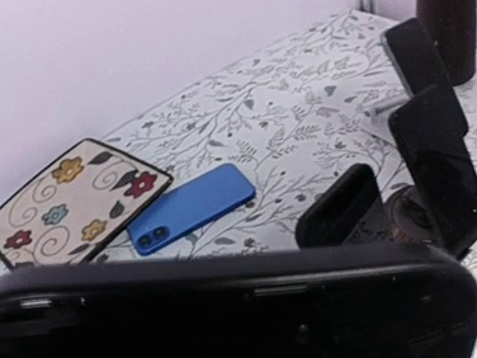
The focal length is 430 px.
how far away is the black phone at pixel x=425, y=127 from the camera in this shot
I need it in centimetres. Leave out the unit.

32.2

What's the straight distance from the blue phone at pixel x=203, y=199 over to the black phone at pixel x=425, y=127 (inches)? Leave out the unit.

10.0

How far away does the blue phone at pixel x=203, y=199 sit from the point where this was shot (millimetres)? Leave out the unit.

483

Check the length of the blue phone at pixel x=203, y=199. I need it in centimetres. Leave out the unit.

14.5

